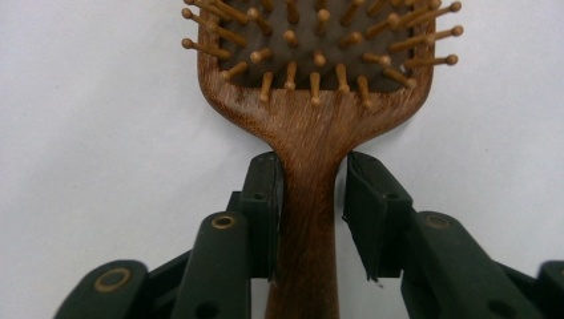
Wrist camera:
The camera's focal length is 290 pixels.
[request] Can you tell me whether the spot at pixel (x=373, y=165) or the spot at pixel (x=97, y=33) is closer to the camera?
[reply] The spot at pixel (x=373, y=165)
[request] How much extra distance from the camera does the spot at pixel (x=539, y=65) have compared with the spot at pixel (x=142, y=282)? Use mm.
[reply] Approximately 60 mm
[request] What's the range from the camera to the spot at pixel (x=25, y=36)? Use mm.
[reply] Approximately 118 mm
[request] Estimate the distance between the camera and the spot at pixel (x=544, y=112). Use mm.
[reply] Approximately 111 mm
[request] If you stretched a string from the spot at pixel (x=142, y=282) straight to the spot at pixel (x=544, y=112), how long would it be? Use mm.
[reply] Approximately 146 mm
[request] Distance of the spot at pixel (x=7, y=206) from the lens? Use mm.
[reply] Approximately 112 mm
